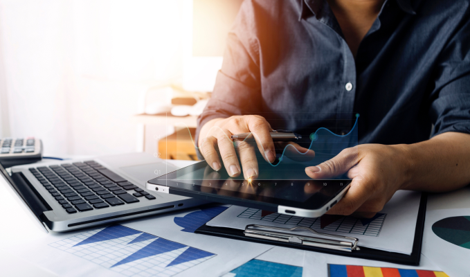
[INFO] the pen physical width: 0.4 inches
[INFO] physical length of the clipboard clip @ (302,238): 4.7 inches
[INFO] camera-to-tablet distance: 17.0 inches
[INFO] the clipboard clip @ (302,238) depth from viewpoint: 16.7 inches
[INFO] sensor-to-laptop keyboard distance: 21.9 inches
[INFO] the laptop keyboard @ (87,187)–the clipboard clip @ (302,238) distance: 11.8 inches
